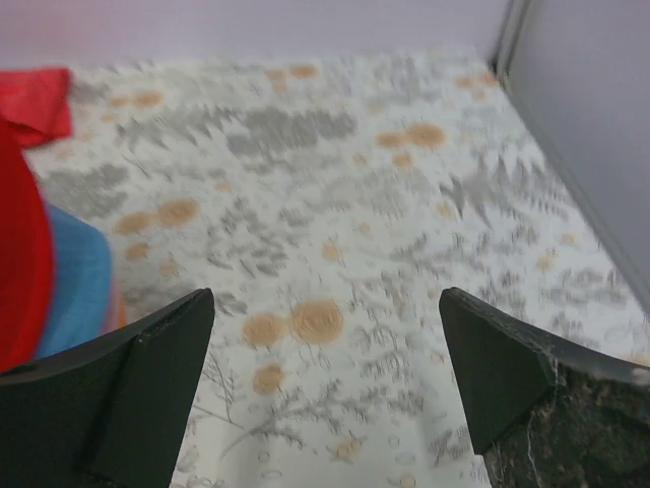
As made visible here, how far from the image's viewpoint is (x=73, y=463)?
0.070 m

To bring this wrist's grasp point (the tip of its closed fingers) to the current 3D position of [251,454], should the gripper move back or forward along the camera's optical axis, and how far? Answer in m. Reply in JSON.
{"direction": "forward", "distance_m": 0.090}

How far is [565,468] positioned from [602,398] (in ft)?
0.067

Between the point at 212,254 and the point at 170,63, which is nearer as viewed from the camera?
the point at 212,254

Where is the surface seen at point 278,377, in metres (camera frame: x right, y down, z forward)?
(-0.034, 0.088, 0.271)

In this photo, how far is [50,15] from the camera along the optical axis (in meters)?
0.550

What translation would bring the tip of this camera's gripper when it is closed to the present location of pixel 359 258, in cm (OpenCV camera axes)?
(2.6, -1.0, 18.7)

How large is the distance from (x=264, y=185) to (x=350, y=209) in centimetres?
9.4

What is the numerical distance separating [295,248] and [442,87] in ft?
1.083

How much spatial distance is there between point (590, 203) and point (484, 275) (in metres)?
0.162

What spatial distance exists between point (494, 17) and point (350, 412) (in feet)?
1.925

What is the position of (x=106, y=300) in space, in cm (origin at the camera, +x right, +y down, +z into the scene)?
(-10.3, 2.4, 18.3)

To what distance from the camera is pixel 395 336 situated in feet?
0.946

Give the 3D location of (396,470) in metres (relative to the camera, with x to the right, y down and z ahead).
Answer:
(0.040, 0.130, 0.231)

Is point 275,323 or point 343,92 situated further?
point 343,92

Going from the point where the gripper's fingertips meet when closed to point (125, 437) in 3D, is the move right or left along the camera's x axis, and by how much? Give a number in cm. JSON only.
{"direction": "left", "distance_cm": 4.4}

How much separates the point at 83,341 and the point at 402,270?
9.07 inches

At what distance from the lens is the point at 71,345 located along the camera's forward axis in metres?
0.163

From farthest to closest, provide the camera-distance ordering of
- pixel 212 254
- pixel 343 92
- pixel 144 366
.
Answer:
pixel 343 92
pixel 212 254
pixel 144 366

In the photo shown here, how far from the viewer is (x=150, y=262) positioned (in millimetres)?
342

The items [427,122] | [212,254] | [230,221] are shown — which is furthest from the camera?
[427,122]

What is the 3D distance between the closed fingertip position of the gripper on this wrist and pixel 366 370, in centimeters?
14.1

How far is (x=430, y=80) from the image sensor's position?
53.8cm

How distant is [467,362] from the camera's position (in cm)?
12.2

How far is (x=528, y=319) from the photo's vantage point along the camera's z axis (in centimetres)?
29.3

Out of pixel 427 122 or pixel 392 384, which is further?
pixel 427 122

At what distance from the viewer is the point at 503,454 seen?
98mm
